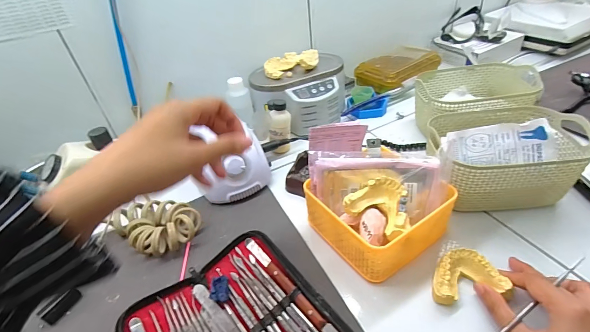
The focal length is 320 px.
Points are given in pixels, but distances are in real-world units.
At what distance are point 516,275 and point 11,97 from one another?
0.703 metres

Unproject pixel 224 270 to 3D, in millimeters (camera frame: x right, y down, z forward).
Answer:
(-80, 119, 361)

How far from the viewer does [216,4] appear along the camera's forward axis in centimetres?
62.5

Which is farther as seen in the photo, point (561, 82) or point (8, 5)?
point (561, 82)

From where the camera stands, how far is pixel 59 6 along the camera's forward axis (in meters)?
0.435

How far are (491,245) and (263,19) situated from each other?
0.619 m

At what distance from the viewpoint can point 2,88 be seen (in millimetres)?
478

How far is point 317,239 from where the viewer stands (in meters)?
0.396

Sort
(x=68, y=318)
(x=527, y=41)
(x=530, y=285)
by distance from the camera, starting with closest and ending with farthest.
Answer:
(x=530, y=285), (x=68, y=318), (x=527, y=41)

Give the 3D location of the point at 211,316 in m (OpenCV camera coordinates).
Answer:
(-0.085, 0.153, 0.321)

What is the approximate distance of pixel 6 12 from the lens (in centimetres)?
41.1

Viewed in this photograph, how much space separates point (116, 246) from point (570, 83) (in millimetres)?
811

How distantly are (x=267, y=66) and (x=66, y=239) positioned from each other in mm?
447

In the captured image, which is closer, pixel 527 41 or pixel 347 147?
pixel 347 147

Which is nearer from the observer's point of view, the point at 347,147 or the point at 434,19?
the point at 347,147

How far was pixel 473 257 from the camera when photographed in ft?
1.084

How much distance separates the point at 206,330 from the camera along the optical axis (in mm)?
310

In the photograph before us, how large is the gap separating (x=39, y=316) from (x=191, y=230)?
6.82 inches

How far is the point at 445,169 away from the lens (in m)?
0.348

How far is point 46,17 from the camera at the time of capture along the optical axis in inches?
17.05

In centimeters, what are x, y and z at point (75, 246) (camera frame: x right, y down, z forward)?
(-13.3, 4.9, 19.2)

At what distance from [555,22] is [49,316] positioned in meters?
1.010

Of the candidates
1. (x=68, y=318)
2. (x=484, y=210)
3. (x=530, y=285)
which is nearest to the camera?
(x=530, y=285)
